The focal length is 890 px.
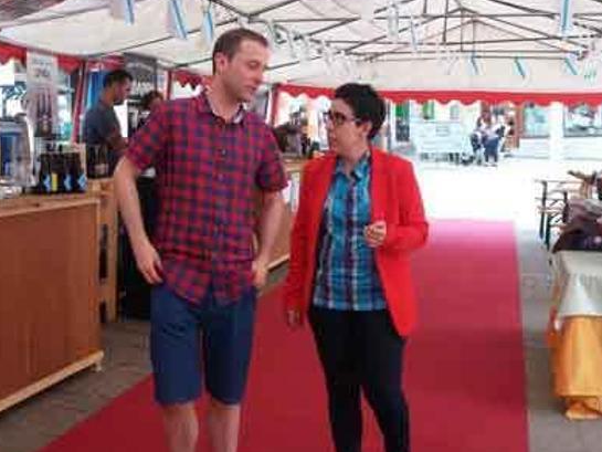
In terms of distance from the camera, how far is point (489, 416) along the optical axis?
4.15m

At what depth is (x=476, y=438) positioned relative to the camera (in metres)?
3.84

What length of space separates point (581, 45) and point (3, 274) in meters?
7.98

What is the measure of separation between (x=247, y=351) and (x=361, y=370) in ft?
1.39

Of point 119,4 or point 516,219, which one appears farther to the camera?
point 516,219

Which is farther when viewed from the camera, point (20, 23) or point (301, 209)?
point (20, 23)

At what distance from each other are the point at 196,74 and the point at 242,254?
857cm

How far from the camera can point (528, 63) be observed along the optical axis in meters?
12.4

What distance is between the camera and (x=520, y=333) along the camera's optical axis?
5845mm

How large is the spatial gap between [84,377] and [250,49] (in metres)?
2.66

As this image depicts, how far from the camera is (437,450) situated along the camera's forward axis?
12.1ft

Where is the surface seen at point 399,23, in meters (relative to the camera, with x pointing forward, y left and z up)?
(9.31, -1.02, 2.10)

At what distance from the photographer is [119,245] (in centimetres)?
613

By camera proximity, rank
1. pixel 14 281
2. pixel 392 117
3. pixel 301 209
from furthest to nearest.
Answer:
pixel 392 117
pixel 14 281
pixel 301 209

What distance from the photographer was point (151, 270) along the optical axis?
2.48 meters

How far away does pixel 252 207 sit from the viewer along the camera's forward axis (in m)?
2.71

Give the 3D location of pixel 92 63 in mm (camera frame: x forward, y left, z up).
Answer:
(8556, 2037, 1587)

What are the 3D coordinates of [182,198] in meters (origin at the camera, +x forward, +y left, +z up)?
(2.56, 0.34, 0.08)

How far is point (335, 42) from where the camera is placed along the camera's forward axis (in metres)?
11.2

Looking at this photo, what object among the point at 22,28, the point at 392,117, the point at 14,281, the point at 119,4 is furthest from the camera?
the point at 392,117

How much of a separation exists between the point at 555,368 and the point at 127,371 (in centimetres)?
219

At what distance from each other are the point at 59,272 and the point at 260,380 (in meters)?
1.19

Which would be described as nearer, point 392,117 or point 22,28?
point 22,28
